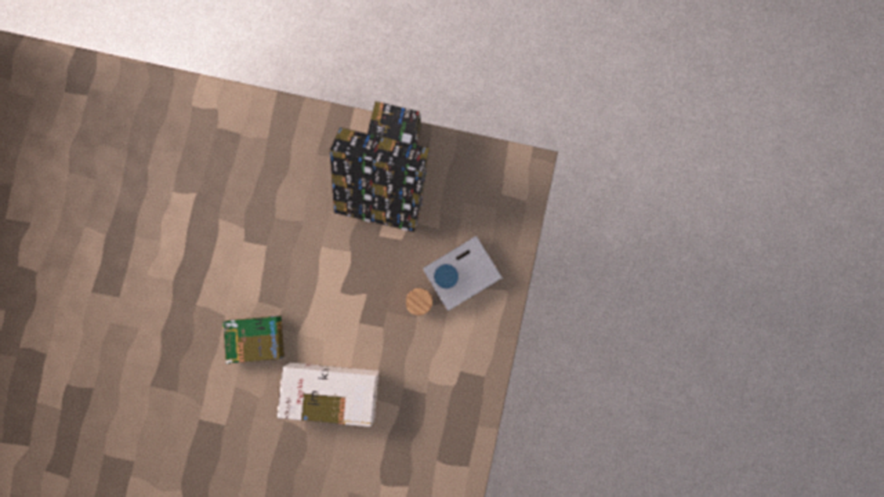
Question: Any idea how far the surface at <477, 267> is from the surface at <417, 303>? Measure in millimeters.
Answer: 94

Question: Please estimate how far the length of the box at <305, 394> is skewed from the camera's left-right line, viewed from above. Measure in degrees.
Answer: 5

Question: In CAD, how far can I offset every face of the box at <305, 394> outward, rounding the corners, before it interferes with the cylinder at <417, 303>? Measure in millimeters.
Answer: 93

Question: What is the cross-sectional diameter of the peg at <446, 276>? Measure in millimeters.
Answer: 34

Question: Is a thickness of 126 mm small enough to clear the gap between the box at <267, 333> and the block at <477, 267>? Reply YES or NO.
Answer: YES

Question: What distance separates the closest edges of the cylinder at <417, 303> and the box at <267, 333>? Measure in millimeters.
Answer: 175

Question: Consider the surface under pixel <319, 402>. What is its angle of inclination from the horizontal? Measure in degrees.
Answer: 0

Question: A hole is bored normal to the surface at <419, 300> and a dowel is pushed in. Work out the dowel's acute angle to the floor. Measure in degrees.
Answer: 90

